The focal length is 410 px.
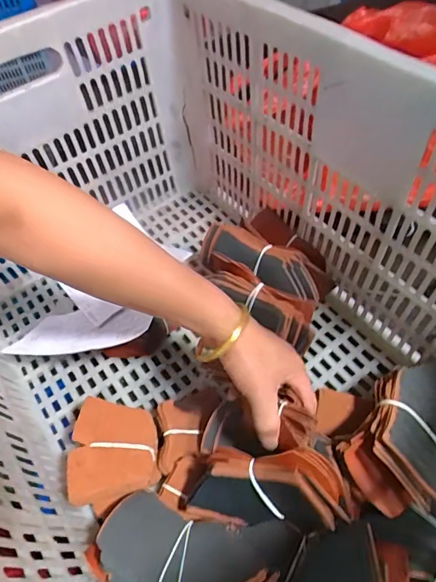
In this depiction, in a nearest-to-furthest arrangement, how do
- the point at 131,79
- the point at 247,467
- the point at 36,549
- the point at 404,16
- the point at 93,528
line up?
the point at 36,549, the point at 247,467, the point at 93,528, the point at 131,79, the point at 404,16

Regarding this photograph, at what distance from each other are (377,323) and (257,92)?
313 millimetres

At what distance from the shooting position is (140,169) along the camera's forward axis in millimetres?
621

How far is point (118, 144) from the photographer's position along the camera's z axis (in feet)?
1.869

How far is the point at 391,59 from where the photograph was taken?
0.319 m

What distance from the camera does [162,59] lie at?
529 mm

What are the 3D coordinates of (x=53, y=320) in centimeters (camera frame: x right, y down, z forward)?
(-22.1, 4.0, 55.5)

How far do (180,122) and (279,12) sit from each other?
9.71 inches

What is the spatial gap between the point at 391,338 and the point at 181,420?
271 millimetres

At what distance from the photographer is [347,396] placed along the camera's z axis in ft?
1.479

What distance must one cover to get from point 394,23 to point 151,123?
0.446m

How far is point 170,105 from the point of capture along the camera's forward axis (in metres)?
0.574

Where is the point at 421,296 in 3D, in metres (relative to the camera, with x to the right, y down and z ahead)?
(0.212, 0.005, 0.428)

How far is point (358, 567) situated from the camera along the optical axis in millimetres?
317

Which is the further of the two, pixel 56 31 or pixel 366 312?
pixel 366 312

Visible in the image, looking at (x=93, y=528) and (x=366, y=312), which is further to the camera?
(x=366, y=312)

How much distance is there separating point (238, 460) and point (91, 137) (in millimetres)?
435

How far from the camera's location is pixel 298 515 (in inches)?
14.57

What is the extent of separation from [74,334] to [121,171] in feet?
0.823

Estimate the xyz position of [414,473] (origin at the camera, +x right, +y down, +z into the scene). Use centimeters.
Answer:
(16.2, 15.1, 34.1)

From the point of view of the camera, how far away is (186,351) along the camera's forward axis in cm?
53.4

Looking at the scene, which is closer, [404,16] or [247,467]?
[247,467]

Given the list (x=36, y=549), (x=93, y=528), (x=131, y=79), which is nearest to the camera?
(x=36, y=549)
